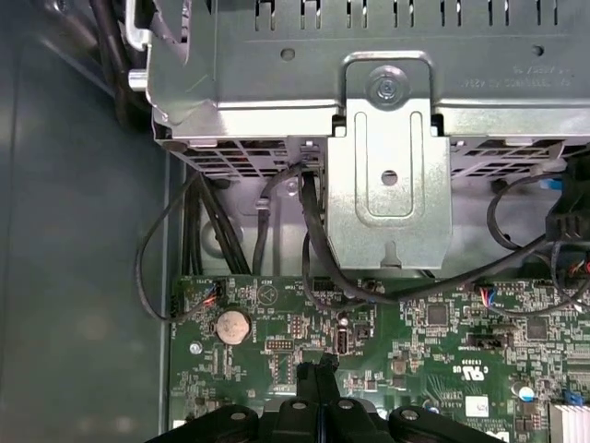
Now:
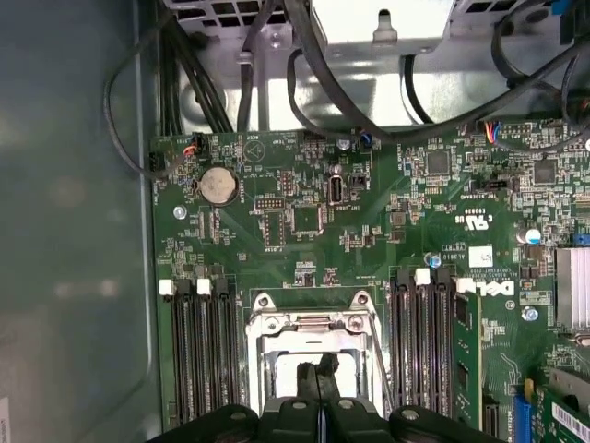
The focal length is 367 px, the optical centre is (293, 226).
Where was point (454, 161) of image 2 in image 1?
[453, 314]
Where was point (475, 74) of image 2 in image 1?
[472, 228]
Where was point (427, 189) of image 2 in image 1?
[426, 339]
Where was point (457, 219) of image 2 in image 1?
[455, 369]
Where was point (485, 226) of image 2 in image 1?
[481, 377]
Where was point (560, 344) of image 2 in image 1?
out of view
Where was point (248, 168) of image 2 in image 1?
[261, 310]
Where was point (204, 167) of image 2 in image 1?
[220, 307]
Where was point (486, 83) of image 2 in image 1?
[482, 237]
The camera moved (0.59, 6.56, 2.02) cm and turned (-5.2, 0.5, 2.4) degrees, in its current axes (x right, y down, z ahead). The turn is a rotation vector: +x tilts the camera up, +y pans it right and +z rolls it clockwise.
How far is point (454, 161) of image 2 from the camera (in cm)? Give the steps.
In image 1: (453, 314)
Lens distortion: small
Without the rotation = (453, 314) rotated by (5.2, -0.5, -2.4) degrees = (449, 273)
Shift in y = 273 - 161 = 112 px
Pixels from centre = 273 - 226 = 47 px
Depth = (focal length * move down - pixels from centre * move ahead) / shift = (367 * 6.56 - 47 * 2.02) / 112 = (2407.52 - 94.94) / 112 = 2312.58 / 112 = 20.6 cm
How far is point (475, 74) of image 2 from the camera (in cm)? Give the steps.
In image 1: (472, 228)
Lens distortion: small
Without the rotation = (472, 228) rotated by (5.2, -0.5, -2.4) degrees = (468, 187)
Shift in y = 187 - 74 = 113 px
Pixels from centre = 187 - 226 = -39 px
Depth = (focal length * move down - pixels from centre * move ahead) / shift = (367 * 6.56 - (-39) * 2.02) / 113 = (2407.52 - (-78.78)) / 113 = 2486.3 / 113 = 22.0 cm
